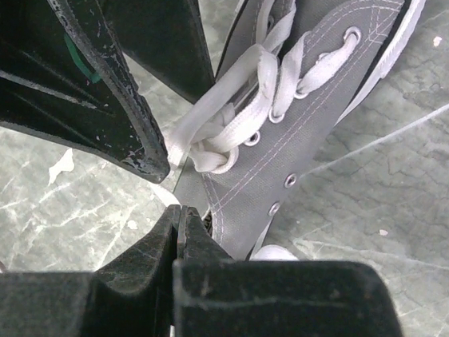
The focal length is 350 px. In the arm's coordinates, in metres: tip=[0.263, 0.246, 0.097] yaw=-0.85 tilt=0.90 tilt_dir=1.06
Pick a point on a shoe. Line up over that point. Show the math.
Shoe: pixel (320, 33)
Going straight down, the gripper lands at: (241, 195)
Gap right in the image ≈ 0.053 m
Gap up in the image ≈ 0.081 m
Image right, in the arm's axes = (cos(yaw), sin(yaw)) = (cos(-0.85), sin(-0.85)) = (0.660, -0.751)
Image up, in the arm's axes = (-sin(yaw), cos(yaw)) = (0.751, 0.660)
Move = gap right * image right + gap up * image up = 0.053 * (0.660, -0.751) + 0.081 * (0.751, 0.660) = (0.096, 0.014) m
New position = tip + move = (0.263, 0.246) + (0.096, 0.014) = (0.359, 0.260) m
Distance to move = sqrt(0.096^2 + 0.014^2) = 0.097 m
Lined up before moving (within 0.02 m)? 0.097 >= 0.02, so no
